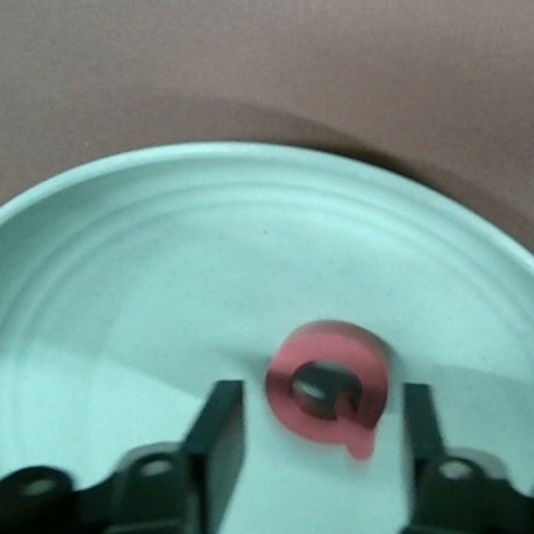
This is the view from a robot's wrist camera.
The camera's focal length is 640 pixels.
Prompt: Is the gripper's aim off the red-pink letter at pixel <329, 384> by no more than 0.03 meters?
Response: Yes

